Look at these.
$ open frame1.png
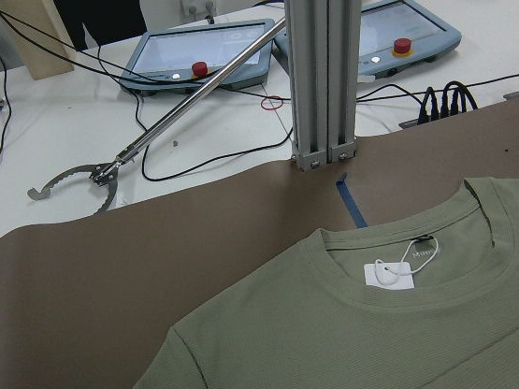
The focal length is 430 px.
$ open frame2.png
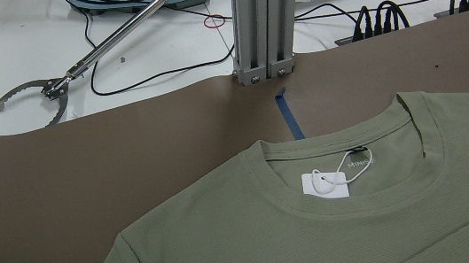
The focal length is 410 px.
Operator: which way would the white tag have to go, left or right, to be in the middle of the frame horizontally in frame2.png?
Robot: left
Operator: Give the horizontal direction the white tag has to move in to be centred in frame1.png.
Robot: left
